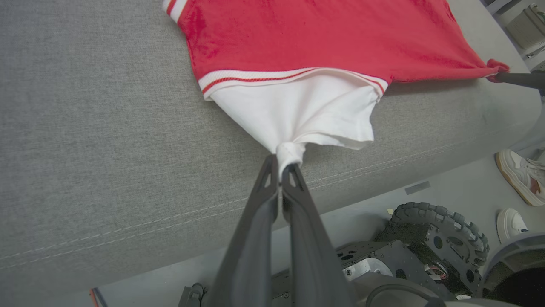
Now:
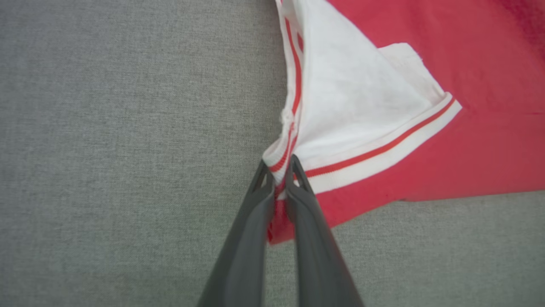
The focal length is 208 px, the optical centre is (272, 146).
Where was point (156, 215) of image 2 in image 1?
[101, 69]
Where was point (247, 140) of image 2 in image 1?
[165, 18]
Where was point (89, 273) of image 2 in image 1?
[48, 115]
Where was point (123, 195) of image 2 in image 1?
[70, 59]
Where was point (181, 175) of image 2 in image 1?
[117, 42]
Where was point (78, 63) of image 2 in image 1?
out of view
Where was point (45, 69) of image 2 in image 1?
out of view
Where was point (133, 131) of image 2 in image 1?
[72, 17]
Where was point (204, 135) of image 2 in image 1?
[131, 16]
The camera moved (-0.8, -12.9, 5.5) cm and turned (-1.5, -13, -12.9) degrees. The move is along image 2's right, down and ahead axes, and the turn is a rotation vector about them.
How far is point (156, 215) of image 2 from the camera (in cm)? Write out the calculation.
Same point in image 1: (101, 69)
Lens distortion: too large to triangulate
Estimated depth: about 12.3 cm
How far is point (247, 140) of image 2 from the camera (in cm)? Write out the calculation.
Same point in image 1: (165, 18)
Lens distortion: small
With the camera's turn undone = (165, 18) rotated by (1.5, 13, 12.9) degrees = (247, 5)
Parallax in y = 5 - 140 = -135 px
Pixels from centre = 5 - 146 = -141 px
Depth = (focal length * move down - pixels from centre * move ahead) / parallax = (208 * (-12.9) - (-141) * 5.5) / (-135) = (-2683.2 - (-775.5)) / (-135) = -1907.7 / (-135) = 14.1 cm
